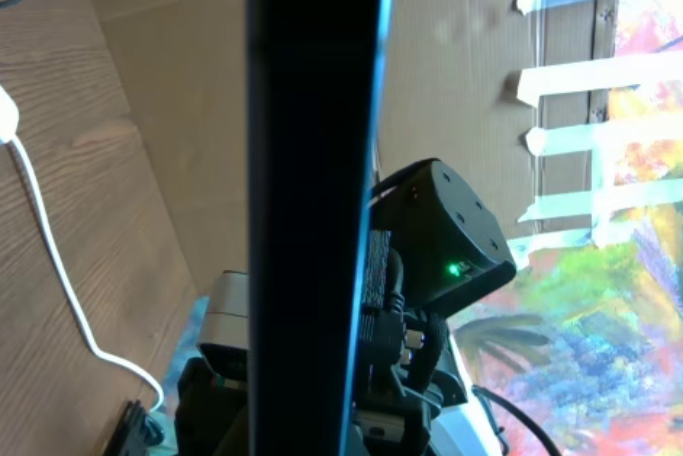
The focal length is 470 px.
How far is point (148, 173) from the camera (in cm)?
94.2
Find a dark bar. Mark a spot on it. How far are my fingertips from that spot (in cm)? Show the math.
Where the fingertips would meet: at (267, 427), depth: about 9.5 cm
Dark bar: at (315, 37), depth: about 4.0 cm
Ahead = object depth - fingertip depth = 4.0 - 9.5 = -5.5 cm
Right of the fingertips: about 0.5 cm
Down from the fingertips: about -5.3 cm
Distance = sqrt(ahead^2 + right^2 + down^2) = sqrt((-5.5)^2 + 0.5^2 + (-5.3)^2) = 7.7 cm
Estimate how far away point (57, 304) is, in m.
0.593
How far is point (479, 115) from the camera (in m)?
0.875
